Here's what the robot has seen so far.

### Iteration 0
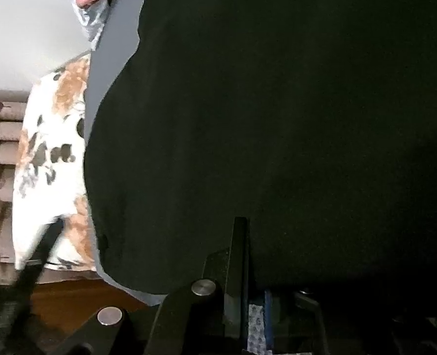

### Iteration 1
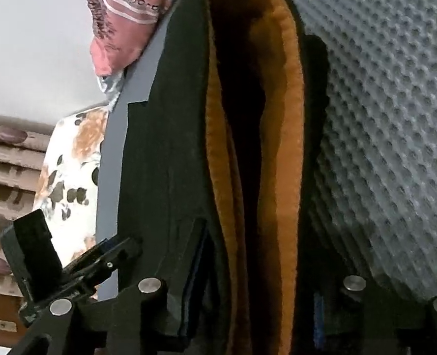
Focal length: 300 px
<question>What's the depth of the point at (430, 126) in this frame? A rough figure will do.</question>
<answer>82 millimetres, roughly.</answer>
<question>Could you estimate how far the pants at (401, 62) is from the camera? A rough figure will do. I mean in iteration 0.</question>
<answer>Roughly 64 millimetres.</answer>
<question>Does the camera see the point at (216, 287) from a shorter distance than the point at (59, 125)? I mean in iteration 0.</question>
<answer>Yep</answer>
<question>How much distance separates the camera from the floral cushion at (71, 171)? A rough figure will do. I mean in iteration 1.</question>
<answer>Maybe 880 millimetres.</answer>
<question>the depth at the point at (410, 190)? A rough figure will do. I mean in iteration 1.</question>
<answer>About 88 millimetres.</answer>
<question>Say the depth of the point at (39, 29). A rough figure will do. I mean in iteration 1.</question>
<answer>Looks like 632 millimetres.</answer>
